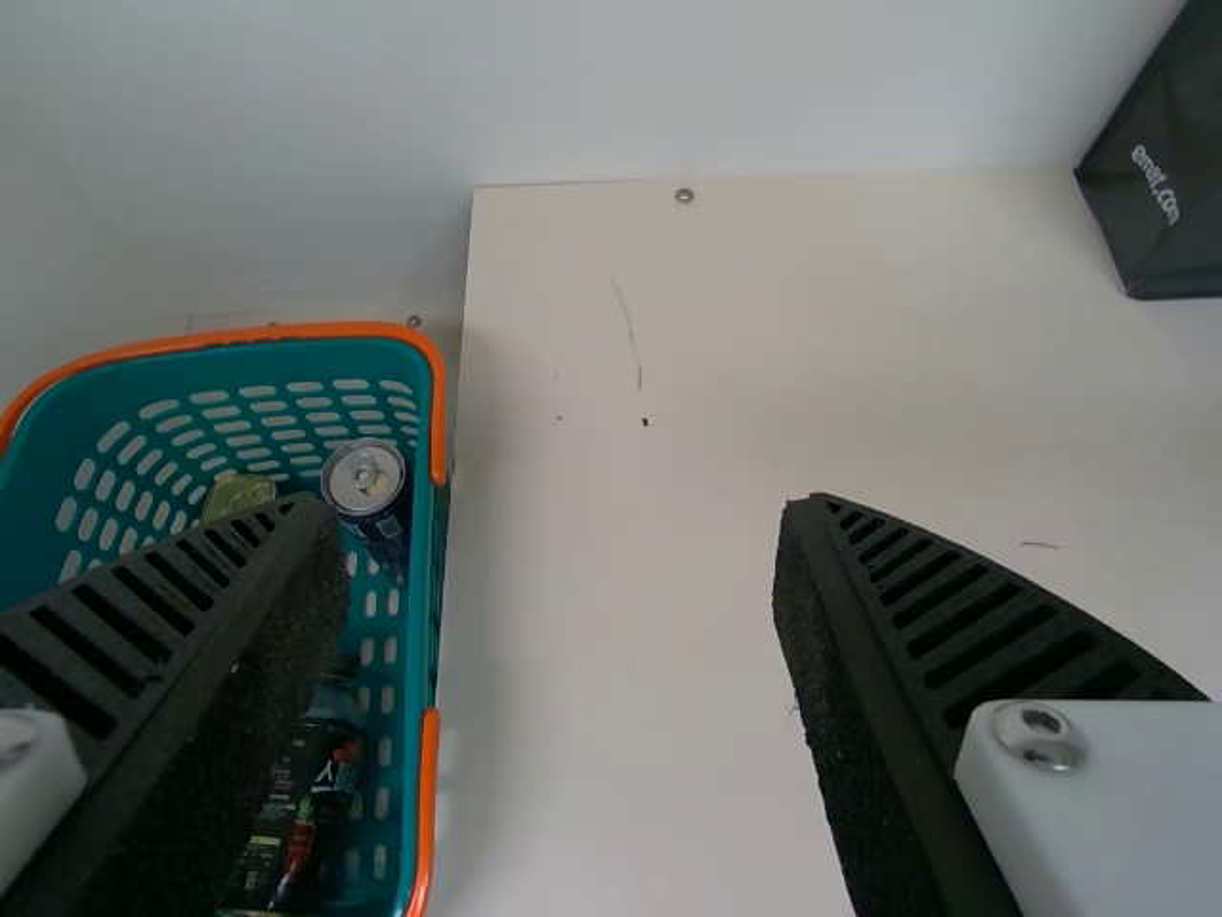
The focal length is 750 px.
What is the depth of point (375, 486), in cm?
47.2
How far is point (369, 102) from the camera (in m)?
0.531
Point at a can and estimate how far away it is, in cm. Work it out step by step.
Pixel: (367, 482)
Edges: (366, 440), (366, 549)
Size in the image = 549 - 440 = 109 px
Actual size ≈ 7.3 cm
Distance = focal length · actual size / size in the image = 750 · 7.3 / 109 = 50.2 cm
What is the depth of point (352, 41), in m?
0.491
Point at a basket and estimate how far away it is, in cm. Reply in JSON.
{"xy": [117, 444], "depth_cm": 50.6}
